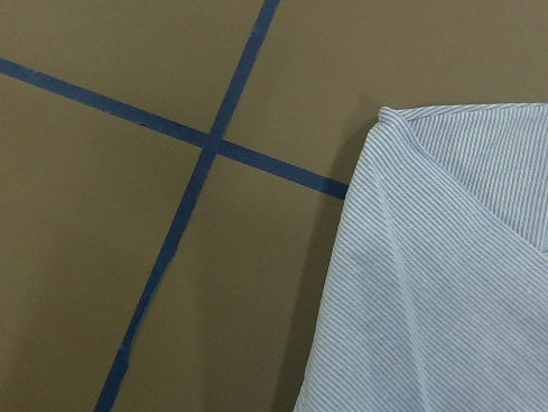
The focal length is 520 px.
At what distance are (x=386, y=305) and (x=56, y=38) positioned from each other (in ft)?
0.897

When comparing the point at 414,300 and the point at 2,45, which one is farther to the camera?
the point at 2,45

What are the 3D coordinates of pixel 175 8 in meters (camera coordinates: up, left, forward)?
(0.133, 0.066, 0.346)

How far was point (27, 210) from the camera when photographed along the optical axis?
325 millimetres

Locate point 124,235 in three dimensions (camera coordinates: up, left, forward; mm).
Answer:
(-18, 93, 322)

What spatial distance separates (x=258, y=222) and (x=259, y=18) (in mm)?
136

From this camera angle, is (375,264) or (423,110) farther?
(423,110)

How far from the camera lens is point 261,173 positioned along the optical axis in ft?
1.077

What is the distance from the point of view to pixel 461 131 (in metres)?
0.330

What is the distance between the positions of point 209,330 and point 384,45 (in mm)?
212

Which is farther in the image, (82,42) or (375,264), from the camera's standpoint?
(82,42)

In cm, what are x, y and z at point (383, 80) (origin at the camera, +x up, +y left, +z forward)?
(8.1, -7.0, 33.7)

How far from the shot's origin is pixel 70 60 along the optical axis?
0.341m

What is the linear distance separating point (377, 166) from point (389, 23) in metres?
0.104

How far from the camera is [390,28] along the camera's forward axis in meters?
0.343

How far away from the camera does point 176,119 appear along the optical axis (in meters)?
0.334

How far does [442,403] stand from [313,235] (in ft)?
0.391

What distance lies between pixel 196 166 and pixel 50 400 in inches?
6.48

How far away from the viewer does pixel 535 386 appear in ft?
1.006

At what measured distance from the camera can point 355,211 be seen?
0.303m

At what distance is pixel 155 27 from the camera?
1.129 ft
